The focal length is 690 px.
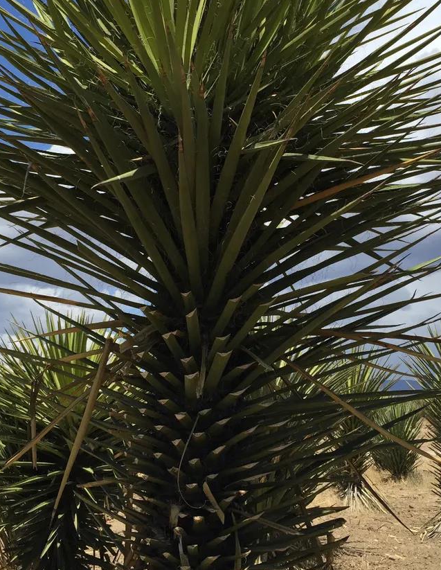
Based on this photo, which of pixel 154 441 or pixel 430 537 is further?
pixel 430 537

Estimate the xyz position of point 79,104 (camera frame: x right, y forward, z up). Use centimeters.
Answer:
(-57, 275, 73)

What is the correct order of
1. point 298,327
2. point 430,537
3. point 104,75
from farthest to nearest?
point 430,537 → point 298,327 → point 104,75

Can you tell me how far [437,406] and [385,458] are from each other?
1.09 meters

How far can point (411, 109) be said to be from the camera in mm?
2836

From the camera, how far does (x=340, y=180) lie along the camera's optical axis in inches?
117

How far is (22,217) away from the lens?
3.31 meters

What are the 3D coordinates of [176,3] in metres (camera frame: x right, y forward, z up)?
(-0.19, 2.85, 1.18)

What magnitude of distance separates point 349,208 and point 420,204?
2.24ft

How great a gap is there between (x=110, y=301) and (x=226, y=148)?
2.55ft

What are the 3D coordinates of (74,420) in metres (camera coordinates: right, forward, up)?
(-1.03, 4.94, -0.95)

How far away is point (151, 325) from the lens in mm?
2528

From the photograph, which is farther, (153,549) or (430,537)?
(430,537)

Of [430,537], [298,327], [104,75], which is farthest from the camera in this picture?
[430,537]

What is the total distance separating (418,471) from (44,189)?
9.31 m

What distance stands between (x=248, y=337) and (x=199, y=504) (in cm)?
64

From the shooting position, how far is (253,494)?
2676mm

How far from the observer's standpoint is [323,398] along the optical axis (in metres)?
2.66

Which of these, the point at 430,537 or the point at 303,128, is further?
the point at 430,537

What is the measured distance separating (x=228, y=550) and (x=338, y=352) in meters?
0.88

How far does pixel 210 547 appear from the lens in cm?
251

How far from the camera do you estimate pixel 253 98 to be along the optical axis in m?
2.13

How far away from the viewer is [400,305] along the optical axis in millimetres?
2704
